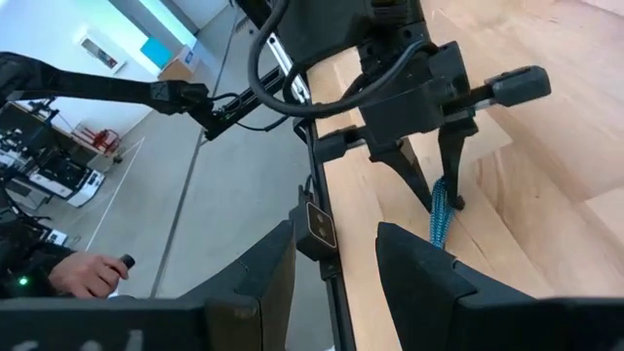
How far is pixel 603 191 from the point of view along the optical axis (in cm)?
22.3

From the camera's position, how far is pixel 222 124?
0.72 metres

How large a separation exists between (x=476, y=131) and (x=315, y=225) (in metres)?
0.17

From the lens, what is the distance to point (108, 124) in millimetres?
4986

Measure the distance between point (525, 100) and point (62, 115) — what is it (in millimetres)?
5851

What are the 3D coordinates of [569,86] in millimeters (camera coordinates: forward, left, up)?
(283, -235, 82)

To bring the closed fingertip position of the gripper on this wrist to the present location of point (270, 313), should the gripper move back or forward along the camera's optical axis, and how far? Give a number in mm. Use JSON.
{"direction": "back", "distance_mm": 43}

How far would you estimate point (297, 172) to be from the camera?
6.561ft

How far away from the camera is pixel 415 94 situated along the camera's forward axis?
0.20m

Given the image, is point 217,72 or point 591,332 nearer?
point 591,332

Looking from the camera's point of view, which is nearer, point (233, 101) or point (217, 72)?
point (233, 101)

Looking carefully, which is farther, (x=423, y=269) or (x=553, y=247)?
(x=553, y=247)

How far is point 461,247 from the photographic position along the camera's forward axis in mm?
261

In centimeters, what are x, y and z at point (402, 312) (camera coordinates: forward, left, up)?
(8.5, -2.5, -3.6)

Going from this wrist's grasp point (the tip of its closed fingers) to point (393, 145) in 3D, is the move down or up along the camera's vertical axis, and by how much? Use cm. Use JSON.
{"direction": "up", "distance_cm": 4.4}

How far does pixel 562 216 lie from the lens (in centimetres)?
23.0

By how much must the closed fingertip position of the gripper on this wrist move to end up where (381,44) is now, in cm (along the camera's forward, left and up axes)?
(12.3, -4.2, 11.6)

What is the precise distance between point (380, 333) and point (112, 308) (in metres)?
0.27

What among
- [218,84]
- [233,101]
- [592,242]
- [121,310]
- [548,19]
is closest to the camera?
[121,310]

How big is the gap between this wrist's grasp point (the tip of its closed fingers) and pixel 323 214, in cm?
23.5

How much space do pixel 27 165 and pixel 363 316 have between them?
208.09 inches

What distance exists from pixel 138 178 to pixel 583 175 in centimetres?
431.6

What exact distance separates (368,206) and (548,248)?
0.538ft

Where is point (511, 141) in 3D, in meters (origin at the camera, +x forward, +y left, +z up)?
(0.287, -0.184, 0.032)

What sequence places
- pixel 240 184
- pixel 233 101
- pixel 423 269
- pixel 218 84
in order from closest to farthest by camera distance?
pixel 423 269
pixel 233 101
pixel 240 184
pixel 218 84

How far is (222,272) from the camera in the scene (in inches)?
2.68

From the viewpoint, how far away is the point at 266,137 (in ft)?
8.26
